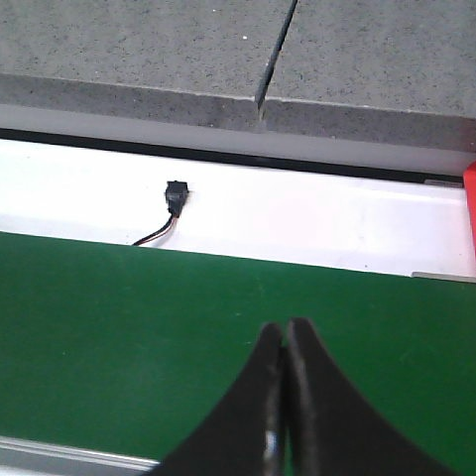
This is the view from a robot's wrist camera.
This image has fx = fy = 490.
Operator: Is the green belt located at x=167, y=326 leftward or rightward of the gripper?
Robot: Left.
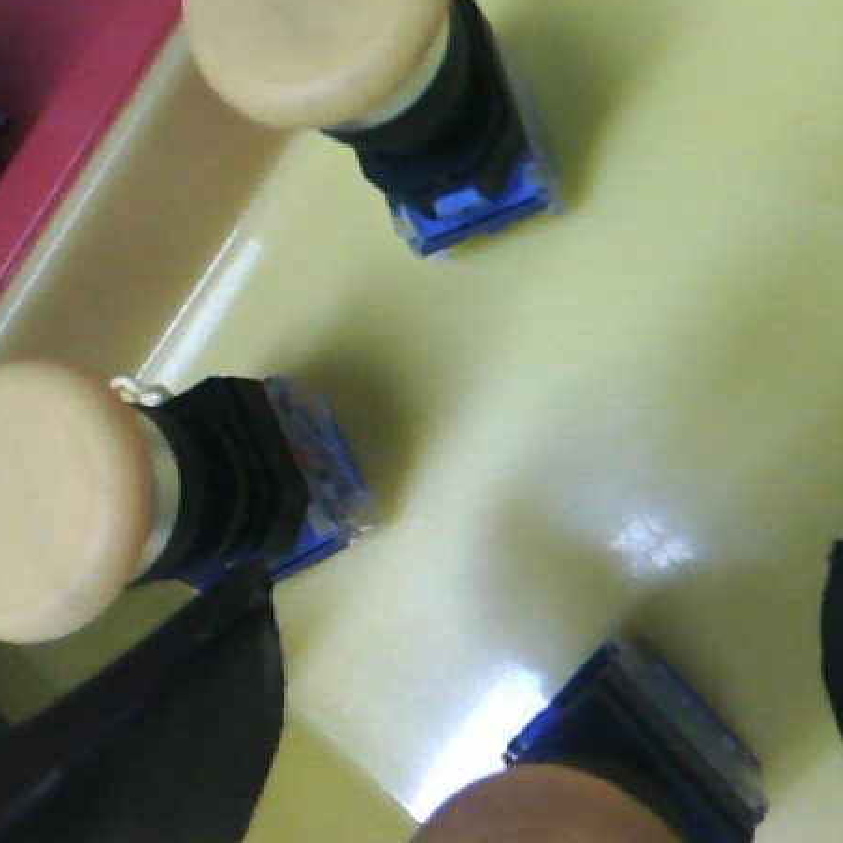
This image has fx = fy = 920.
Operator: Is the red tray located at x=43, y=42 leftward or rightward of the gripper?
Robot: Left.
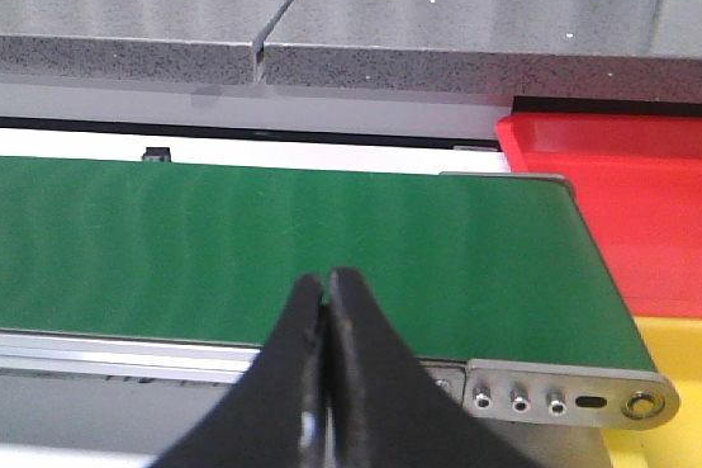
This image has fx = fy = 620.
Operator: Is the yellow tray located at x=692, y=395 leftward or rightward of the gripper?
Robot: Right.
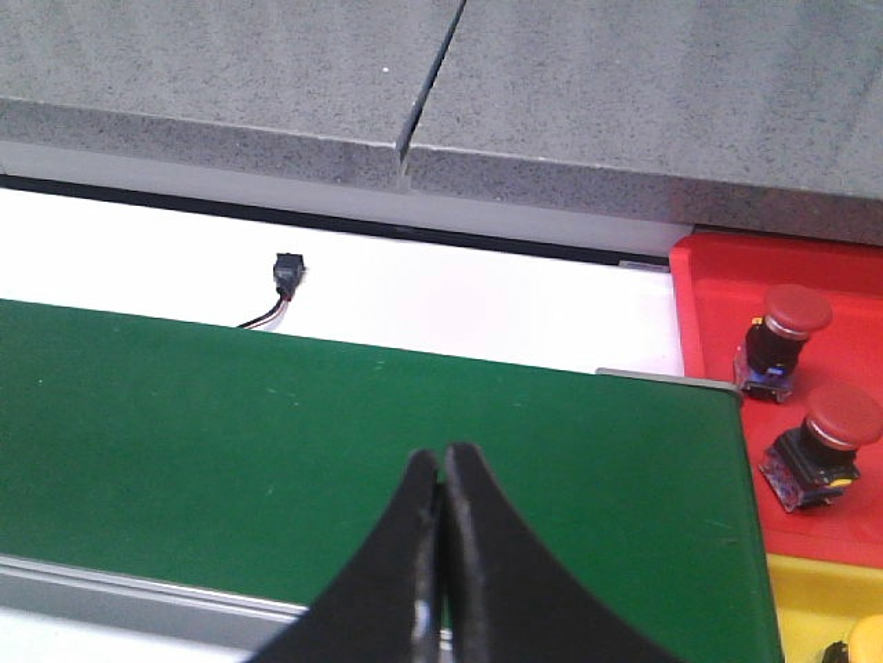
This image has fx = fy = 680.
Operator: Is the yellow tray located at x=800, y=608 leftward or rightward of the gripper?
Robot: Right.
